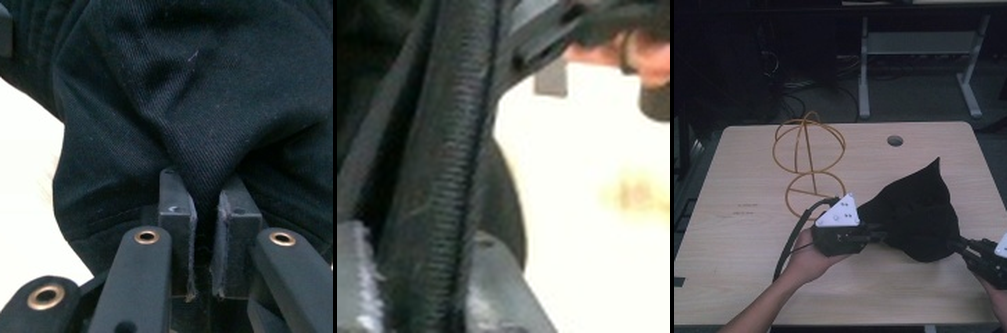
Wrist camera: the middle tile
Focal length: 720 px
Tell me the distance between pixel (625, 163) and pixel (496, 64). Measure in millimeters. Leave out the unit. 311
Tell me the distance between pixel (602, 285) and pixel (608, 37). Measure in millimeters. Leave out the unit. 122
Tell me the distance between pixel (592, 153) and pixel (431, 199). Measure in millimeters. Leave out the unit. 313
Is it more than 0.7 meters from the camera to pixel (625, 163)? No
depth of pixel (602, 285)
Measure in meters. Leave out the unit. 0.324
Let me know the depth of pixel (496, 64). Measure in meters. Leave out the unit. 0.089
